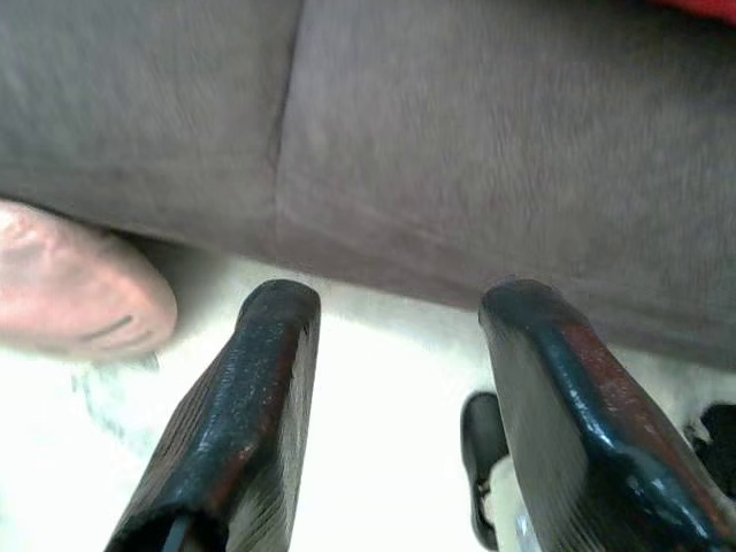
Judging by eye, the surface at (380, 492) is 61.7 centimeters from the camera.
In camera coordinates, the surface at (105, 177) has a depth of 33.6 centimeters.
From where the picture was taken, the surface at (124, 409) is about 70.1 centimeters away.
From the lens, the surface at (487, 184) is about 25.0 centimeters away.
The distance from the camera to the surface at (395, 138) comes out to 25.9 centimeters.
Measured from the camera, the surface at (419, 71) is 25.1 centimeters away.
